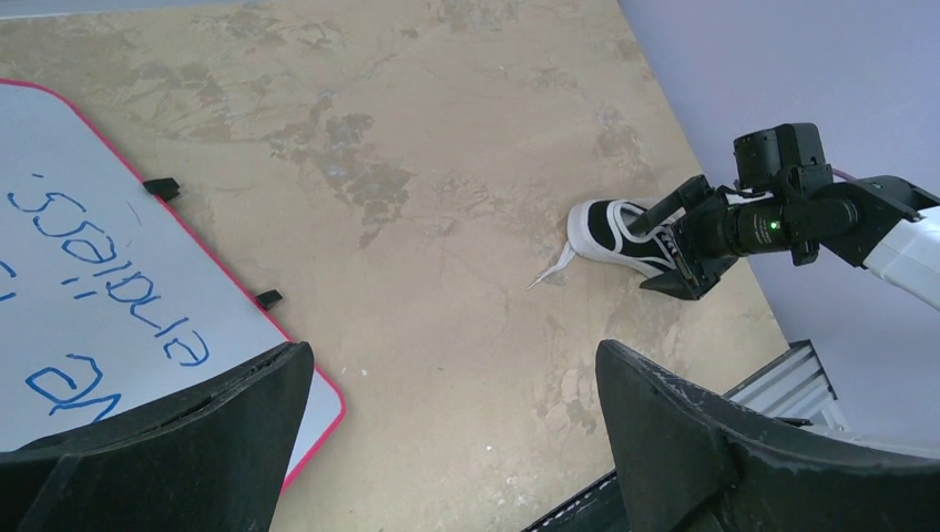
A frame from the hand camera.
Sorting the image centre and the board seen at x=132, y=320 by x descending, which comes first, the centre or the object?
the centre
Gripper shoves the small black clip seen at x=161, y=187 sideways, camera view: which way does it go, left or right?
left
